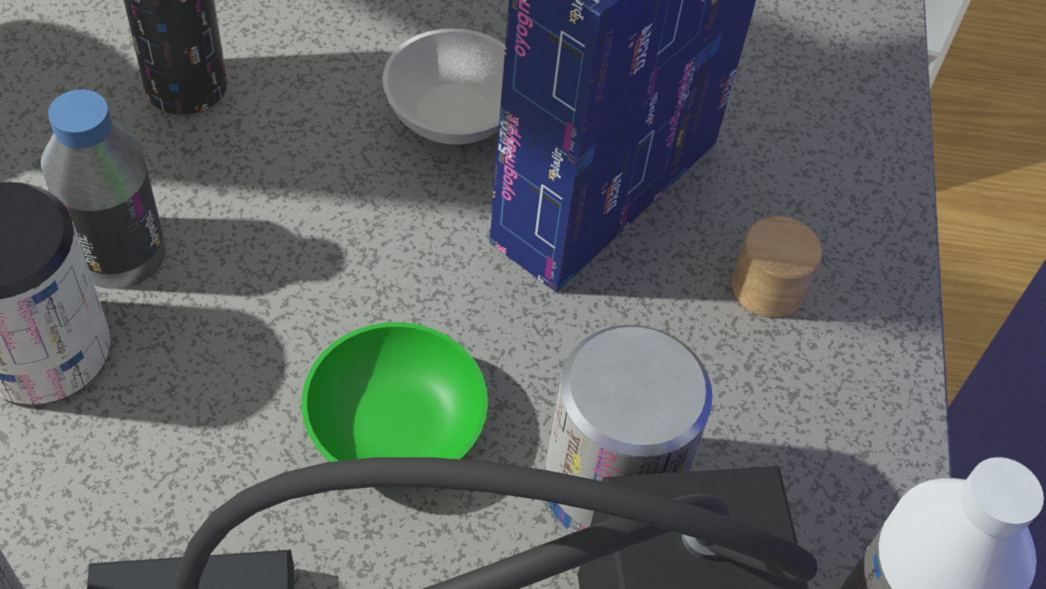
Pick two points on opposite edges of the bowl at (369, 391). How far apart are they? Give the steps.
Physical span: about 9.9 cm
Edge pixels: (301, 393), (485, 389)
Apparent span = sqrt((485 - 301)^2 + (393 - 389)^2) = 184 px
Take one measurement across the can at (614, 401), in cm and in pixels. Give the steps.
Physical span: about 7.2 cm
Edge pixels: (558, 391), (707, 418)
Apparent span = sqrt((707 - 558)^2 + (418 - 391)^2) = 151 px
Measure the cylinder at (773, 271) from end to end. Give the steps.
Physical span: about 5.9 cm
Edge pixels: (757, 313), (794, 220)
Apparent span = sqrt((794 - 757)^2 + (313 - 220)^2) = 100 px
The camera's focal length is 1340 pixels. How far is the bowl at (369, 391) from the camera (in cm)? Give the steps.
Distance from the camera = focal length * physical span / apparent span = 1340 * 9.9 / 184 = 72.1 cm
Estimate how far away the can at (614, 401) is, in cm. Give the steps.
Distance from the camera = focal length * physical span / apparent span = 1340 * 7.2 / 151 = 63.9 cm
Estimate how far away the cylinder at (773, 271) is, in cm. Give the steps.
Distance from the camera = focal length * physical span / apparent span = 1340 * 5.9 / 100 = 79.1 cm
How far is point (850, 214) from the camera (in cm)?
85.8
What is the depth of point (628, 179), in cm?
78.9
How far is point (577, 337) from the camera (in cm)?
79.0
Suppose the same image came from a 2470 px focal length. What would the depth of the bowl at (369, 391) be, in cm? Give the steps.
Distance from the camera = focal length * physical span / apparent span = 2470 * 9.9 / 184 = 132.9 cm
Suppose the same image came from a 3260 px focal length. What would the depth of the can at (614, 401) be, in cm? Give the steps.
Distance from the camera = focal length * physical span / apparent span = 3260 * 7.2 / 151 = 155.4 cm
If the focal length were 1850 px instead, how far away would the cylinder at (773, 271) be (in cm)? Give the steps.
Distance from the camera = focal length * physical span / apparent span = 1850 * 5.9 / 100 = 109.2 cm
